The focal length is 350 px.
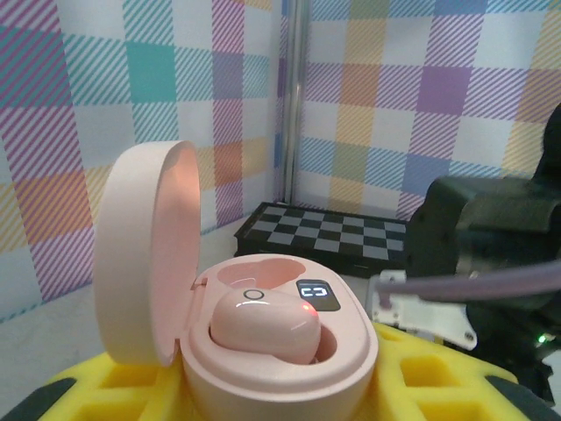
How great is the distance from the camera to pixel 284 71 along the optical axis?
82.5cm

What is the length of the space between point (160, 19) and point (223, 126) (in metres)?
0.23

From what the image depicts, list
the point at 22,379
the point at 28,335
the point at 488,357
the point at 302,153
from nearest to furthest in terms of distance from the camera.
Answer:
the point at 488,357
the point at 22,379
the point at 28,335
the point at 302,153

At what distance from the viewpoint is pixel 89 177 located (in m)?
0.50

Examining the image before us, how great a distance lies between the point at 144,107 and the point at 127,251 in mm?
564

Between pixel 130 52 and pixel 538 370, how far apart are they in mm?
594

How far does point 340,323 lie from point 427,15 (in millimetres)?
766

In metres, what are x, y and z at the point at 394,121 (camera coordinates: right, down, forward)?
(0.259, -0.196, 0.745)

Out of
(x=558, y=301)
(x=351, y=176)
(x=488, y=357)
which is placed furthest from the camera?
(x=351, y=176)

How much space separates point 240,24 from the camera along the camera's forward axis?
2.214ft

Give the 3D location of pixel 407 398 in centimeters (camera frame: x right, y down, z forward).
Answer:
(2.1, 3.0, 5.4)

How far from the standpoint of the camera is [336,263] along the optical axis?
0.56 metres

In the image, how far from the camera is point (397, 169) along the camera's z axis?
0.77 m

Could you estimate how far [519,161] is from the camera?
63.3cm

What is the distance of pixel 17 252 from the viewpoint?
1.460 ft

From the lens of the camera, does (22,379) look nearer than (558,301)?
No

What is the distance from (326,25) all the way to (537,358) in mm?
756

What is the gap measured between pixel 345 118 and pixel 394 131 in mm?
119

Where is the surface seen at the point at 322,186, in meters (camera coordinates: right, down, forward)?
(0.120, -0.065, 0.892)

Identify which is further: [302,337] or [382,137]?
[382,137]

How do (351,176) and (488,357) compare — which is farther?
(351,176)

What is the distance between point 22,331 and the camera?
1.362 feet

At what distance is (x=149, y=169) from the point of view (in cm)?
5.5
